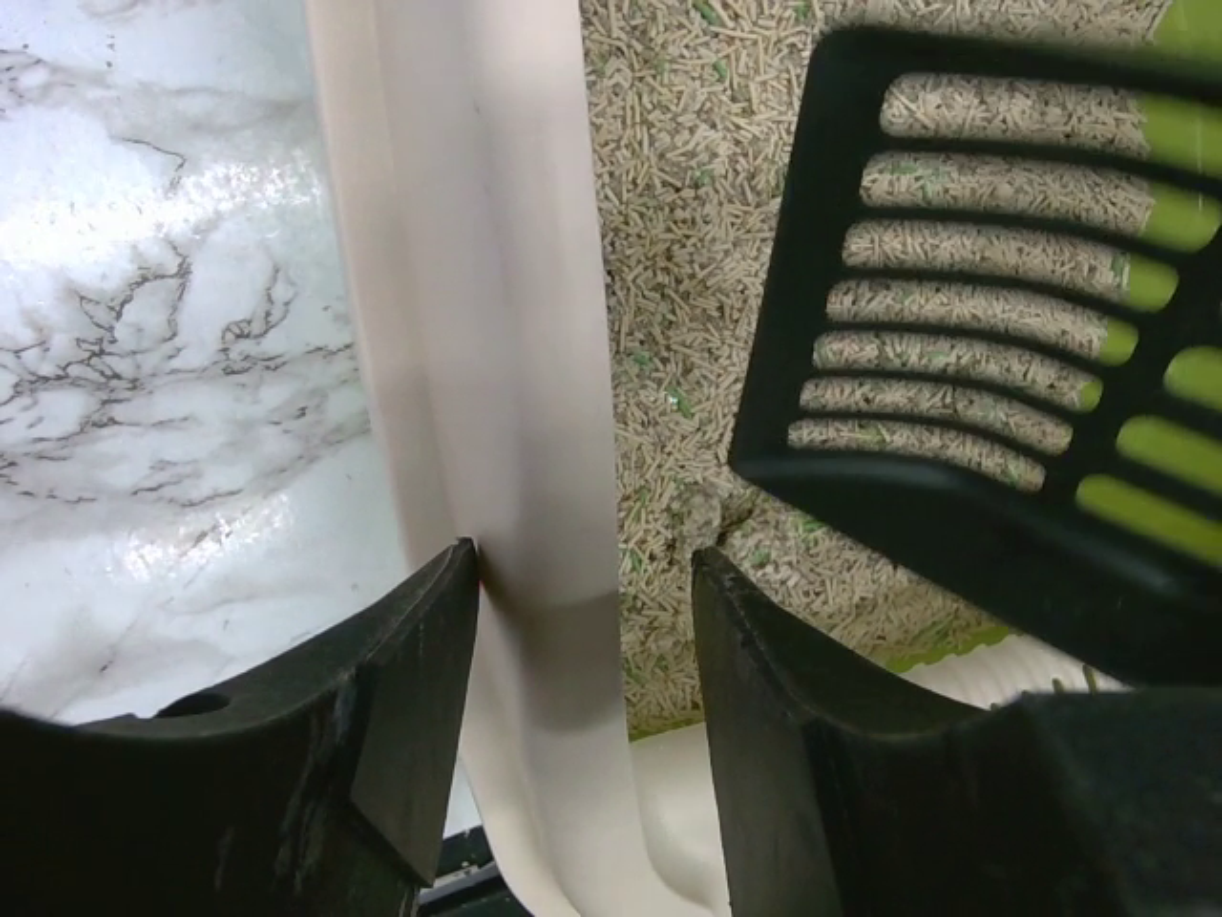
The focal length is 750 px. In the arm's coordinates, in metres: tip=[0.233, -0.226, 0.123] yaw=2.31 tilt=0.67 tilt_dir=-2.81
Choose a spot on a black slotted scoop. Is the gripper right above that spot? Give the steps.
Black slotted scoop: at (909, 514)
Spot straight below the gripper: (584, 561)
Offset right in the image ≈ 0.066 m
Offset up in the image ≈ 0.007 m
Image right, in the arm's axes = (cos(yaw), sin(yaw)) = (cos(2.31), sin(2.31)) = (-0.674, 0.739)
Image up, in the arm's axes = (-sin(yaw), cos(yaw)) = (-0.739, -0.674)
Move = offset right * image right + offset up * image up = 0.066 * (-0.674, 0.739) + 0.007 * (-0.739, -0.674) = (-0.050, 0.044) m
Target = tip + move = (0.233, -0.226) + (-0.050, 0.044) = (0.183, -0.182) m
Distance to move = sqrt((-0.050)^2 + 0.044^2) = 0.067 m
Lined up (within 0.02 m)? 0.067 >= 0.02, so no
